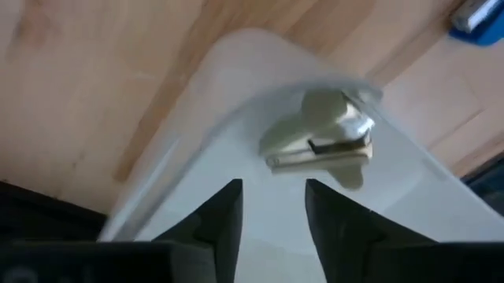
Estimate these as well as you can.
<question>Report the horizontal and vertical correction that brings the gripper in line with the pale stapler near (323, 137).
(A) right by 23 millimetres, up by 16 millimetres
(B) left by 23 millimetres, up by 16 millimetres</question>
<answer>(A) right by 23 millimetres, up by 16 millimetres</answer>
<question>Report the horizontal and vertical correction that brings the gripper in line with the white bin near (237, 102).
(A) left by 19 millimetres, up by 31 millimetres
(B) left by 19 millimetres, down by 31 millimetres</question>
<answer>(A) left by 19 millimetres, up by 31 millimetres</answer>
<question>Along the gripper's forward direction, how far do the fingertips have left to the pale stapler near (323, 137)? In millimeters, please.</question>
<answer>19 millimetres.</answer>
